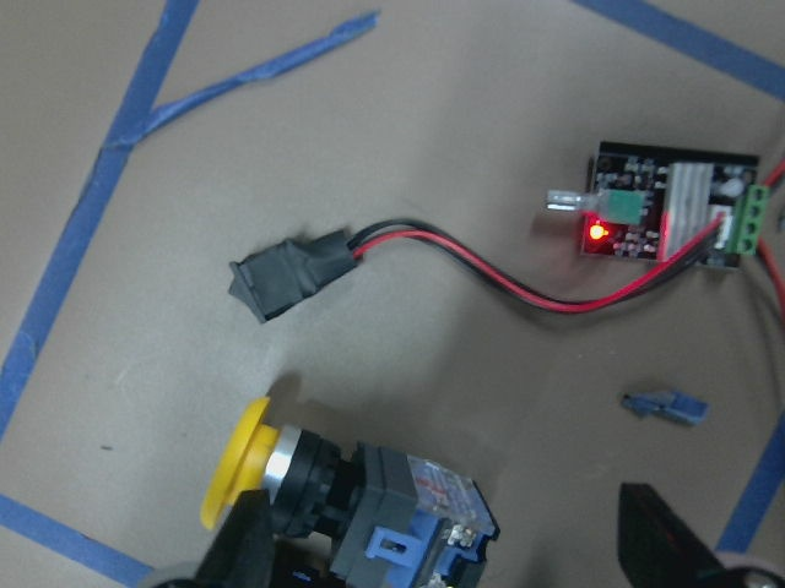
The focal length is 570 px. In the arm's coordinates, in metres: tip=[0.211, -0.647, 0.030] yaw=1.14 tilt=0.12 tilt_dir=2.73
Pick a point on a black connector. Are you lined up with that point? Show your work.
Black connector: pixel (279, 276)
Where the gripper would land: (440, 499)
Offset right in the picture: about -0.047 m
Offset up in the picture: about 0.066 m
Picture right, in the arm's axes = (cos(yaw), sin(yaw)) = (cos(1.14), sin(1.14)) = (0.418, 0.909)
Picture up, in the arm's axes = (-sin(yaw), cos(yaw)) = (-0.909, 0.418)
Move = offset right * picture right + offset up * picture up = -0.047 * (0.418, 0.909) + 0.066 * (-0.909, 0.418) = (-0.080, -0.015) m
New position = tip + move = (0.211, -0.647) + (-0.080, -0.015) = (0.131, -0.662) m
Length of the move = sqrt((-0.080)^2 + (-0.015)^2) = 0.081 m
Lined up (within 0.02 m)? 0.081 >= 0.02, so no
